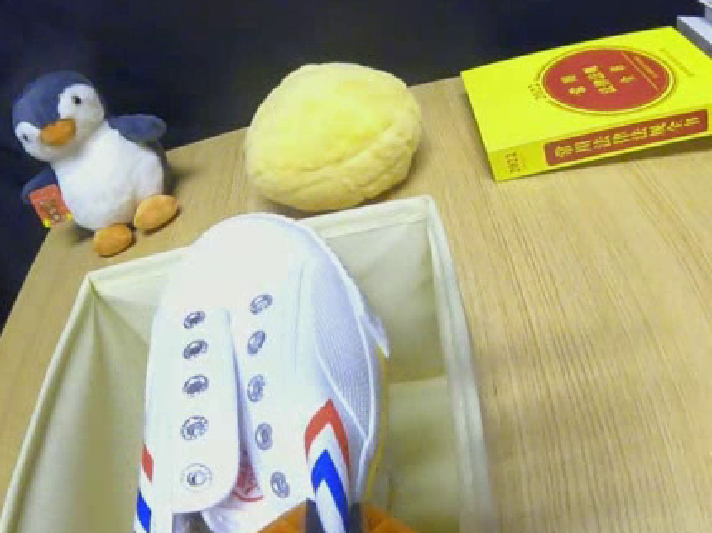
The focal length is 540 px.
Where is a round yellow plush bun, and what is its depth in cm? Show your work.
Position in the image: (333, 136)
Endpoints: (244, 138), (423, 138)
Apparent size = 423 - 244 = 179 px
Physical size ≈ 16.1 cm
Depth = focal length * physical size / apparent size = 540 * 16.1 / 179 = 48.6 cm
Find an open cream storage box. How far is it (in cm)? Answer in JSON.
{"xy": [47, 465], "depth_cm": 23.5}
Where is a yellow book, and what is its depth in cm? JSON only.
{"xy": [605, 101], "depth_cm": 43.4}
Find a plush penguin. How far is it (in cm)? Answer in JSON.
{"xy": [93, 159], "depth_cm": 52.1}
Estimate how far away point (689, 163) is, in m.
0.424
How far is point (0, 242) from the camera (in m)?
0.865
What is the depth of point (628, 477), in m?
0.274
